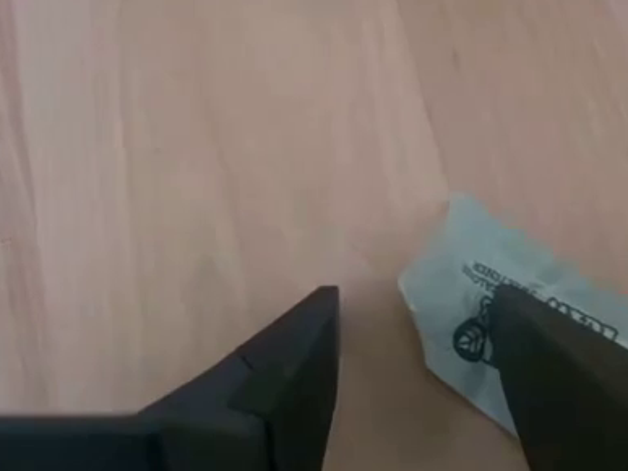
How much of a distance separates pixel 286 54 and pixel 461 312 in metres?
0.064

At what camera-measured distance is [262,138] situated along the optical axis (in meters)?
0.110

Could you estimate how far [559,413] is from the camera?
7.4 cm

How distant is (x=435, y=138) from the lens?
10.4 cm

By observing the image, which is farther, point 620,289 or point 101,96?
point 101,96

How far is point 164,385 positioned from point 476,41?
93 millimetres

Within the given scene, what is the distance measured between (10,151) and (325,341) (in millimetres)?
82

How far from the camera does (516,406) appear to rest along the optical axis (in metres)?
0.091

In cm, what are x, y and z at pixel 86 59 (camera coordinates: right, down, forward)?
(-4.9, -3.8, 12.0)

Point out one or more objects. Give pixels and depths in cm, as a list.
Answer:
- light green packet (528, 263): 9.7 cm

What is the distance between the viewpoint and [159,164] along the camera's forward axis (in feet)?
0.371

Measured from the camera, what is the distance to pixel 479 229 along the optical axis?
10.0cm

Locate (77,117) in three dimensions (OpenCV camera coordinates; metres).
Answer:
(-0.050, -0.025, 0.118)

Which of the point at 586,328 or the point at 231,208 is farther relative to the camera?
the point at 231,208

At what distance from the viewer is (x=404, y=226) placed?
0.103 metres

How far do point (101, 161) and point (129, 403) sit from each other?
5.0 cm

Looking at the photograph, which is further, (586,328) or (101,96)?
(101,96)

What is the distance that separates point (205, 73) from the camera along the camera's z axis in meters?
0.114
